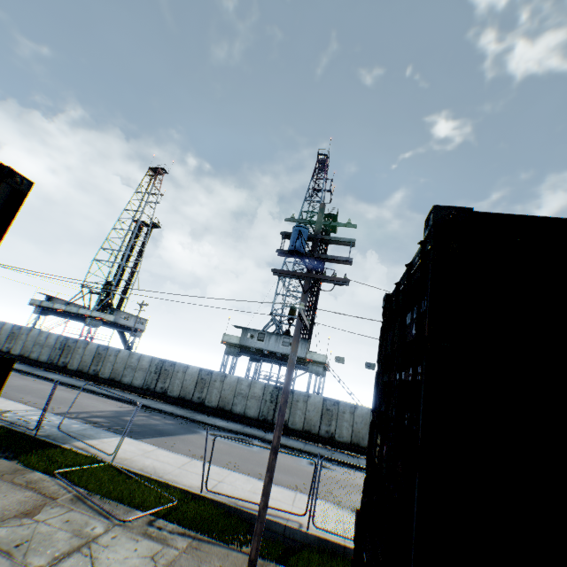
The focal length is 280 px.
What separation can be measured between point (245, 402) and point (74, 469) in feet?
49.3

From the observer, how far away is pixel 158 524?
7633mm

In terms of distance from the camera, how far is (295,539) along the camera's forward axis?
892 centimetres

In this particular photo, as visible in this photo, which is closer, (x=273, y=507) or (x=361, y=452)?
(x=273, y=507)

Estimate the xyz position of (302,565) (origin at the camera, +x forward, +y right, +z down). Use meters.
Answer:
(7.23, 0.49, 7.20)

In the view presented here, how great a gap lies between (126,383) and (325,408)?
59.1 feet

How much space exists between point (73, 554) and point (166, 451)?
744 centimetres

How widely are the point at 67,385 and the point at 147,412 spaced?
8.52m

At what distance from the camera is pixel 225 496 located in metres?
10.0

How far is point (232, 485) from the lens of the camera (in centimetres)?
1100

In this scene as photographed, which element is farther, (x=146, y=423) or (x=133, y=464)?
(x=146, y=423)

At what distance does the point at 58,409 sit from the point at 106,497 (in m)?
11.0

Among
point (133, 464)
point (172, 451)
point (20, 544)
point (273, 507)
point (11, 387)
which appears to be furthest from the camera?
point (11, 387)

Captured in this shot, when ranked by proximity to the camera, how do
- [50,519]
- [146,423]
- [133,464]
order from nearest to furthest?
1. [50,519]
2. [133,464]
3. [146,423]

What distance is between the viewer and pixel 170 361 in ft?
84.7

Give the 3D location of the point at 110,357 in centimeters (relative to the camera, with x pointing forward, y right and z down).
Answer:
(2698, -1649, 704)

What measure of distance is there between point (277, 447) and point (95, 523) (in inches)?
195

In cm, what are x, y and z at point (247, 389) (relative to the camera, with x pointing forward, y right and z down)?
(2384, -302, 890)

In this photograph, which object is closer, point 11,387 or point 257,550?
point 257,550

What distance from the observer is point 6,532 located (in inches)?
243

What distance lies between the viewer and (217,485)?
1079cm

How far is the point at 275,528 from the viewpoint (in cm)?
911

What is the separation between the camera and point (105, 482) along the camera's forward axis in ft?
30.1
